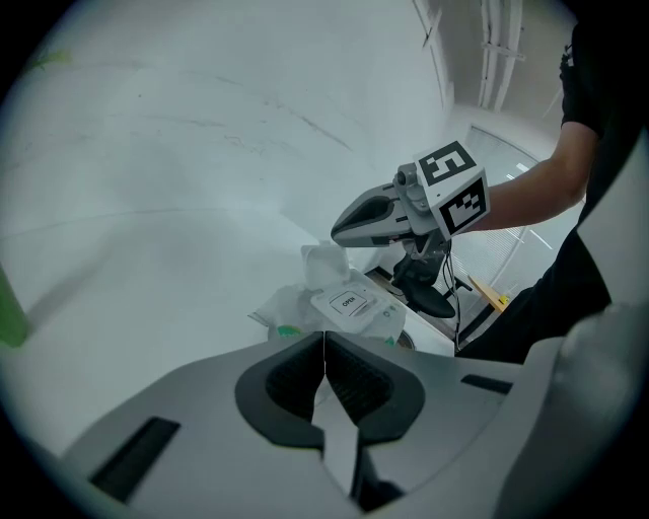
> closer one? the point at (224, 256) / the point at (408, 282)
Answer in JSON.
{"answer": "point at (224, 256)"}
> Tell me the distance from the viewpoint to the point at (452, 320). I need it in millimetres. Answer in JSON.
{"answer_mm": 1786}
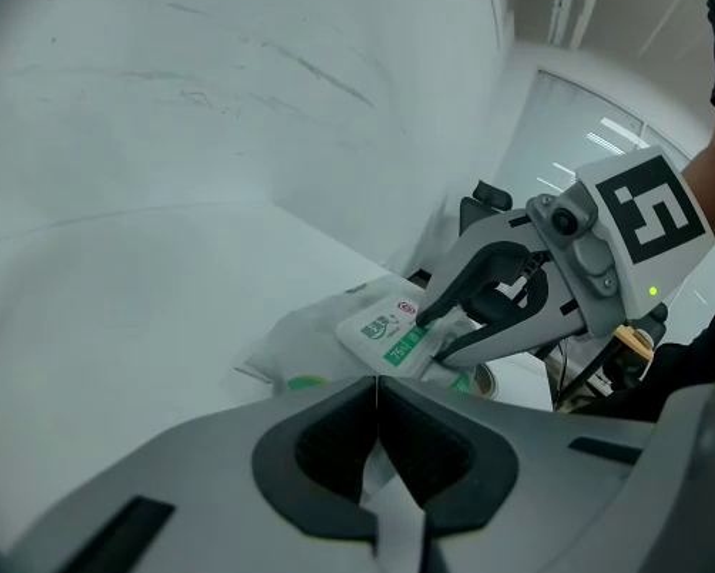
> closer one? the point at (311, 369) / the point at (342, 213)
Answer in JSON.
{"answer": "point at (311, 369)"}
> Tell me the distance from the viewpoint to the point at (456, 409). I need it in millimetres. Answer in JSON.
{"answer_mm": 67}
